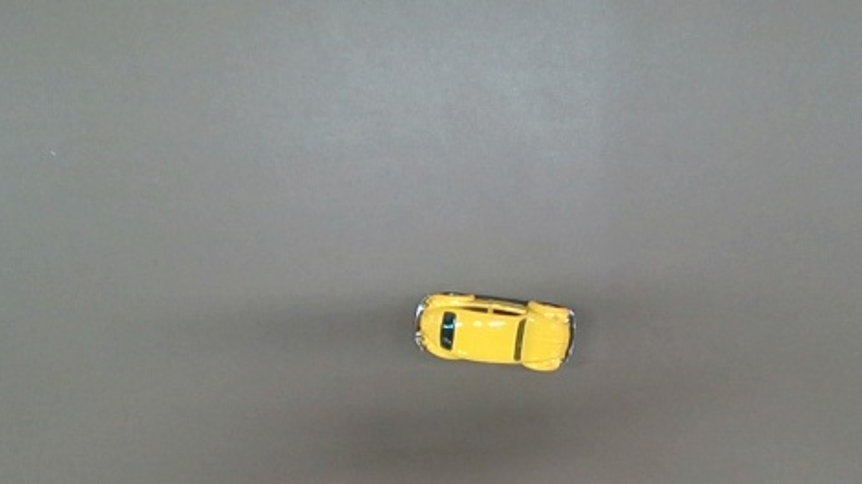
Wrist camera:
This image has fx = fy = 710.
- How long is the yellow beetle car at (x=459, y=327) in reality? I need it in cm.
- Around 11.3 cm
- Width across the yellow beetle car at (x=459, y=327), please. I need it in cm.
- Around 4.7 cm
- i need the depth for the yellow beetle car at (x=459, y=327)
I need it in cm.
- Around 48.8 cm
